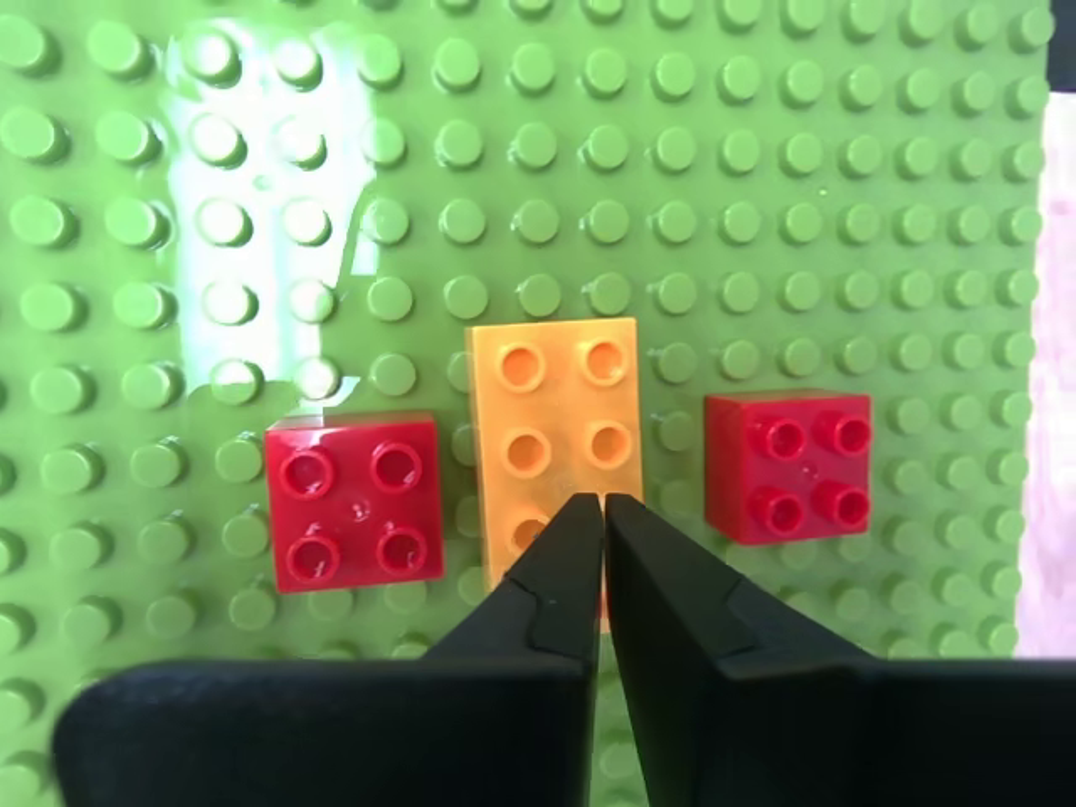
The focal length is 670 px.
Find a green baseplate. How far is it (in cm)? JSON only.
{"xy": [807, 202], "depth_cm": 16.1}
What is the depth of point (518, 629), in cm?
6.2
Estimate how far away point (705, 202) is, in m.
0.157
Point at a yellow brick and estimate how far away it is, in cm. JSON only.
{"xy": [553, 441], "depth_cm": 12.5}
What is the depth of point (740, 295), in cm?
15.9
